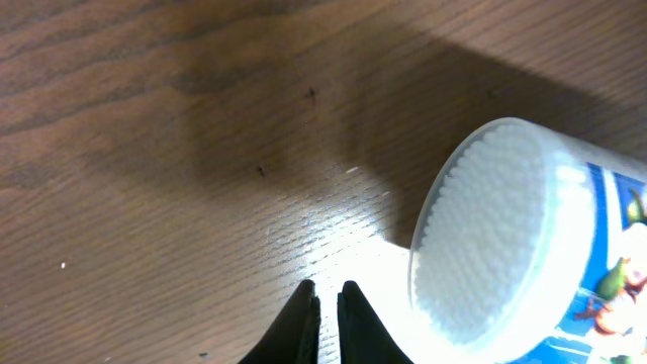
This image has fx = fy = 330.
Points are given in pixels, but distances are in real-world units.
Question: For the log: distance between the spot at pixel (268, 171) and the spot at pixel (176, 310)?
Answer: 0.079 m

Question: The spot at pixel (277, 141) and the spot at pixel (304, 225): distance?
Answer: 0.038 m

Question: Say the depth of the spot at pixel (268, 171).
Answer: 0.139 m

